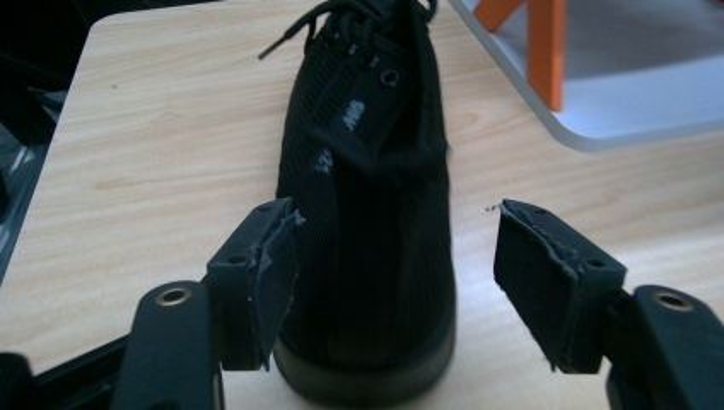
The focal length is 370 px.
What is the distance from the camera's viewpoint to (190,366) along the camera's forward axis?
2.08 inches

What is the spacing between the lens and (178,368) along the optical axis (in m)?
0.052

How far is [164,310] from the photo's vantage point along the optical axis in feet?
0.210

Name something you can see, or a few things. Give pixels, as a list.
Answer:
- shoe [376, 128]

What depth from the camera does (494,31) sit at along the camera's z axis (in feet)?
1.366

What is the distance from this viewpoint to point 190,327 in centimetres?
6.0

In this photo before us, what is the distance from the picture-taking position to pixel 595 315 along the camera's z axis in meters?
0.073
